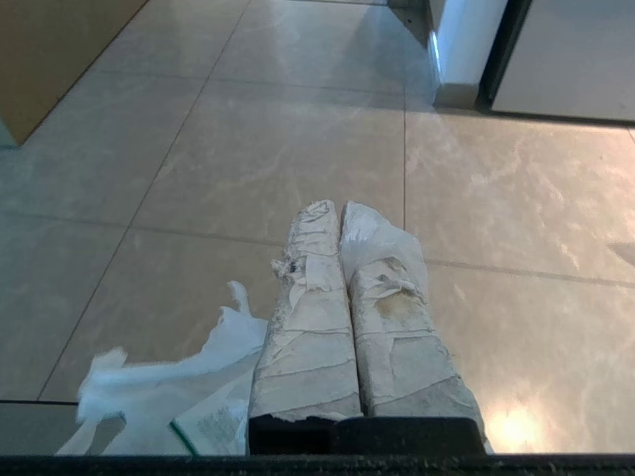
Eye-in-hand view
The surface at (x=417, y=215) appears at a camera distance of 101.4 cm.
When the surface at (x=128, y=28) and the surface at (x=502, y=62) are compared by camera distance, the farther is the surface at (x=128, y=28).
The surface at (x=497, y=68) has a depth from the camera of 117.3 cm.
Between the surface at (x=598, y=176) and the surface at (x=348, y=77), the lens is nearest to the surface at (x=598, y=176).
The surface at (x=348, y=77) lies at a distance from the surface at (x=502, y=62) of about 46.6 cm.
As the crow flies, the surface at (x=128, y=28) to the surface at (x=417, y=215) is 133.3 cm.
